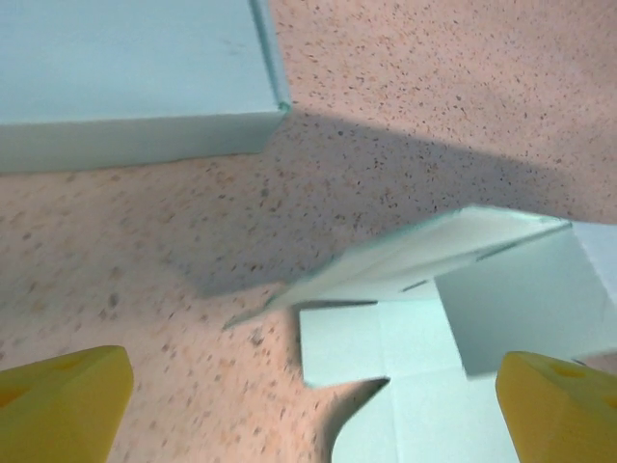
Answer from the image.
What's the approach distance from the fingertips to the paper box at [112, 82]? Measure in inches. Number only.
3.0
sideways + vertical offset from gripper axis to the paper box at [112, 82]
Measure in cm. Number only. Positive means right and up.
(-7.3, 6.0)
